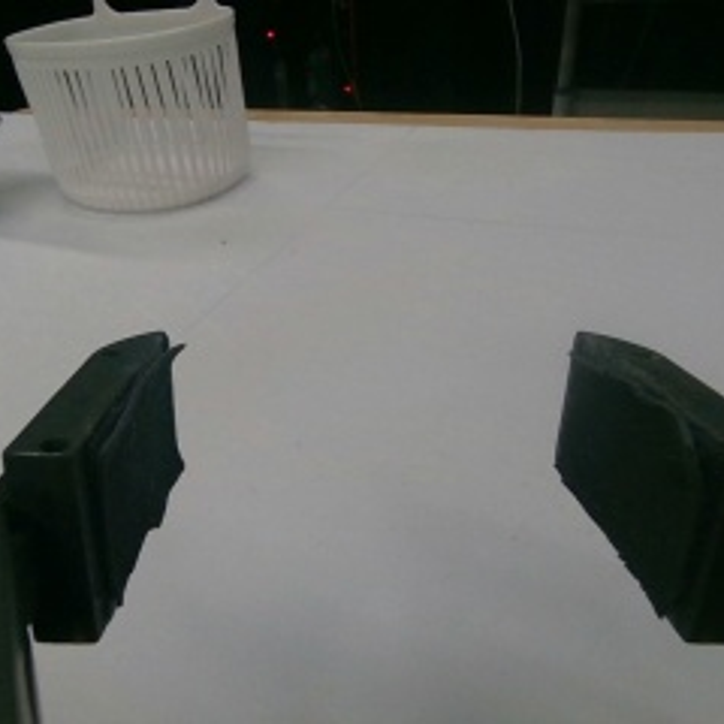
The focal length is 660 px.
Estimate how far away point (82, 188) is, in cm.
38.4
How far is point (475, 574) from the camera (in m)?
0.163
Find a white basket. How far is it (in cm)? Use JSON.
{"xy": [128, 73], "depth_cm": 33.2}
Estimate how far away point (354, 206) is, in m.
0.358
